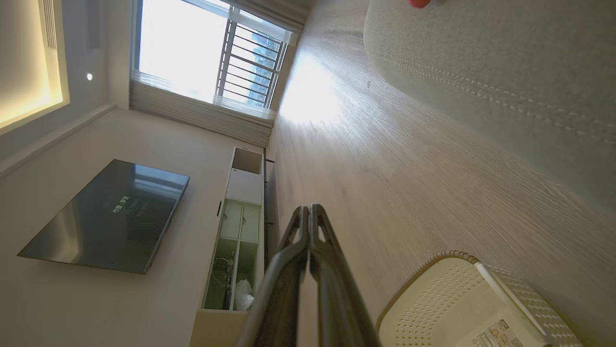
Q: Checking: how far is the spot at pixel [384, 124] from my camera right now? Answer in a sentence.
A: Measured from the camera, the spot at pixel [384, 124] is 34.6in away.
Q: Which one is more in the foreground, the spot at pixel [414, 147] or the spot at pixel [69, 174]? Answer in a sentence.
A: Of the spot at pixel [414, 147] and the spot at pixel [69, 174], the shallower in depth is the spot at pixel [414, 147].
Q: How far would I have to move to get from the spot at pixel [69, 174] to the spot at pixel [104, 220] in a straight line? Answer in a sentence.
A: The vector from the spot at pixel [69, 174] to the spot at pixel [104, 220] has a length of 30.4in.
Q: how far away is the spot at pixel [393, 212] from the camera in this shot
Answer in a sentence.
A: The camera depth at the spot at pixel [393, 212] is 28.8in.
